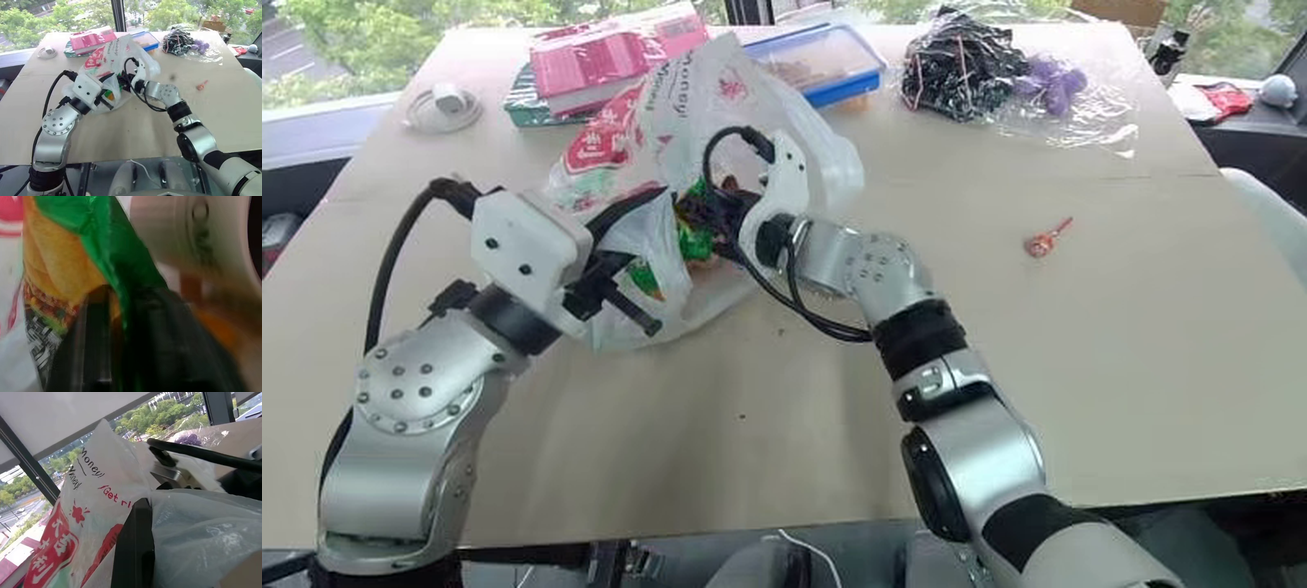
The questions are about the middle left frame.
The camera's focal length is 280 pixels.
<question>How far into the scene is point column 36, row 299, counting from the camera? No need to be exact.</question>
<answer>12 cm</answer>
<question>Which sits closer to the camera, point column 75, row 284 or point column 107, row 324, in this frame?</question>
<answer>point column 107, row 324</answer>
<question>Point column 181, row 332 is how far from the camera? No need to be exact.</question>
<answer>7 cm</answer>
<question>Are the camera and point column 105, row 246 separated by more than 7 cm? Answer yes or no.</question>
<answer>yes</answer>
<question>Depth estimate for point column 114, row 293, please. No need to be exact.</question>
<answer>8 cm</answer>
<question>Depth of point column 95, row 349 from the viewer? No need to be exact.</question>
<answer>7 cm</answer>
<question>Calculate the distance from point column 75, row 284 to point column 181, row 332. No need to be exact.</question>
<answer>5 cm</answer>
